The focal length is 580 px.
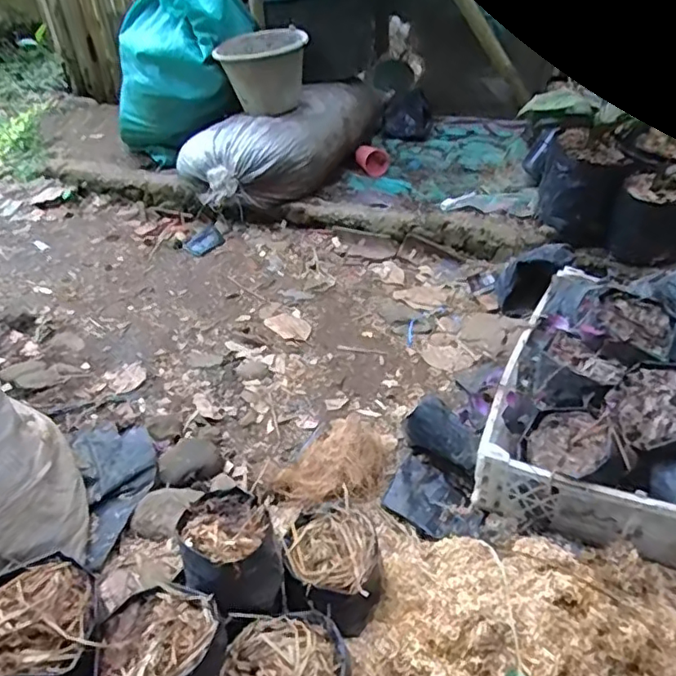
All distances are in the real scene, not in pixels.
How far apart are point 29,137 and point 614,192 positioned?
1.94 metres

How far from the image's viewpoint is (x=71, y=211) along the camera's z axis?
1721 millimetres

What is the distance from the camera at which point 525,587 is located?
0.65m

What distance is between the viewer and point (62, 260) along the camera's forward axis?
1490 millimetres

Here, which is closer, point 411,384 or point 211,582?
point 211,582

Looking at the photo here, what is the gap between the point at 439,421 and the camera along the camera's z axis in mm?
861

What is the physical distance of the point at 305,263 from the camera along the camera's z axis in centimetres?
144.7

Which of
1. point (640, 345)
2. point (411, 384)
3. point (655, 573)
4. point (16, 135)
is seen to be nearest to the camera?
point (655, 573)

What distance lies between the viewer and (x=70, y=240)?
1590 millimetres

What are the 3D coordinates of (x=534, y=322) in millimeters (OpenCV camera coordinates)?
(330, -27, 982)

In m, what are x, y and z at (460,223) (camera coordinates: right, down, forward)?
(0.295, -0.277, 1.410)

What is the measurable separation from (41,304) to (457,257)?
3.195 ft

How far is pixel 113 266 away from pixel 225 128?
0.46 metres

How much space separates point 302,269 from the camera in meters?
1.43

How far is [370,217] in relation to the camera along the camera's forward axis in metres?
1.49

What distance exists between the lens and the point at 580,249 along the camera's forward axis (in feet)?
4.33

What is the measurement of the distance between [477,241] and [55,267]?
1.04 m

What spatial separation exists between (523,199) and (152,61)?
1037mm

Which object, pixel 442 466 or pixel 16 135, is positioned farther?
pixel 16 135

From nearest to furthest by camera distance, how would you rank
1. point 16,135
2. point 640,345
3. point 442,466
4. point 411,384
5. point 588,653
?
point 588,653
point 640,345
point 442,466
point 411,384
point 16,135

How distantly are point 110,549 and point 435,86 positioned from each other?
1772 millimetres

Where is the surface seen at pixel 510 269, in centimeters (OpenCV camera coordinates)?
(36.0, -14.4, 121.7)

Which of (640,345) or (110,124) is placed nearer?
(640,345)
